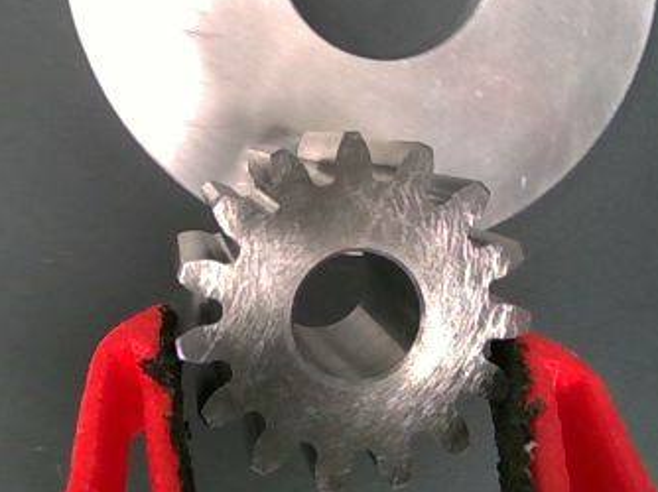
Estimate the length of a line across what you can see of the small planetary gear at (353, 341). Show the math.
Physical size ≈ 3.5 cm
Endpoints: (353, 134), (353, 463)
Size in the image = 463 − 134 = 329 px
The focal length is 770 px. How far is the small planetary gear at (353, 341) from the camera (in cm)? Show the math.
Depth = focal length × physical size ÷ size in the image = 770 × 3.5 ÷ 329 = 8.2 cm
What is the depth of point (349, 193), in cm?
8.1
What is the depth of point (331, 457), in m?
0.082
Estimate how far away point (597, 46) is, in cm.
17.6
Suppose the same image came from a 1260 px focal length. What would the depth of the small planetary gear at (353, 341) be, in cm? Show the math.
Depth = focal length × physical size ÷ size in the image = 1260 × 3.5 ÷ 329 = 13.4 cm
